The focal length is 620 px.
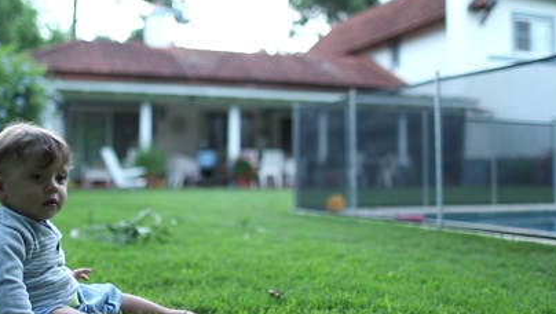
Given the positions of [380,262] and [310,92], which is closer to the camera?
[380,262]

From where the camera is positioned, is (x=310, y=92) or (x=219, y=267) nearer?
(x=219, y=267)

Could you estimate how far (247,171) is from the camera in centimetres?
1622

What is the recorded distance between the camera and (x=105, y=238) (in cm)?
459

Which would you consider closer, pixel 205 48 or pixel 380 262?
pixel 380 262

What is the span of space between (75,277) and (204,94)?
556 inches

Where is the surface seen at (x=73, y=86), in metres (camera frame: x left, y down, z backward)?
(4.95, -1.72, -14.65)

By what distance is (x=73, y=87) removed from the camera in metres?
14.6

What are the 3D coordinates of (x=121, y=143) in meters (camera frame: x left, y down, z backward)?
(4.49, -0.38, -17.48)

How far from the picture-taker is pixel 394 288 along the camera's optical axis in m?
2.98

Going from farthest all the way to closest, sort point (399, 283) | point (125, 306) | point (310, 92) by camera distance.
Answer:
point (310, 92), point (399, 283), point (125, 306)

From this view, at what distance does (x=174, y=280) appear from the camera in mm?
3073

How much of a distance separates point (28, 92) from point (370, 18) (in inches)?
319

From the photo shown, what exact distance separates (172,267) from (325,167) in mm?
4731

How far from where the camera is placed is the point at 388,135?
7.89 meters

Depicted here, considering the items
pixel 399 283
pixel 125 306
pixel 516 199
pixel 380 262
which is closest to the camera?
pixel 125 306

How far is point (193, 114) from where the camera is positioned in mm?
18491

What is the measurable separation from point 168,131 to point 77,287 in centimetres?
1630

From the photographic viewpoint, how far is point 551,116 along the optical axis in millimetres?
6389

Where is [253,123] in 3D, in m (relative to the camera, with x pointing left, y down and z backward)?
(0.77, -1.06, -19.44)

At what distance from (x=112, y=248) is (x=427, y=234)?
9.27 feet

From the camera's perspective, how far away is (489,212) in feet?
22.9

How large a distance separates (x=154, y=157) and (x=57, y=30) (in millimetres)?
16813
